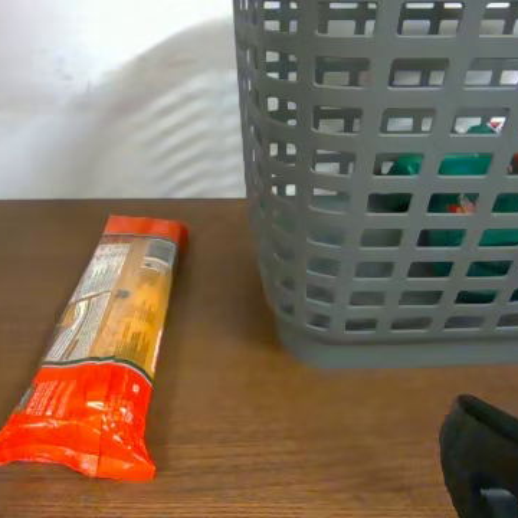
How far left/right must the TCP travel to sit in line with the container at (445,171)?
Right: 12.1 centimeters.
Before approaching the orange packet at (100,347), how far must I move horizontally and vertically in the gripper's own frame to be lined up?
Left: 7.6 centimeters, then down: 11.7 centimeters.
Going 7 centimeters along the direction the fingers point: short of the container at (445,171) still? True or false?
True.
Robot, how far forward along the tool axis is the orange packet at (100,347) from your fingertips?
18.3 centimeters.
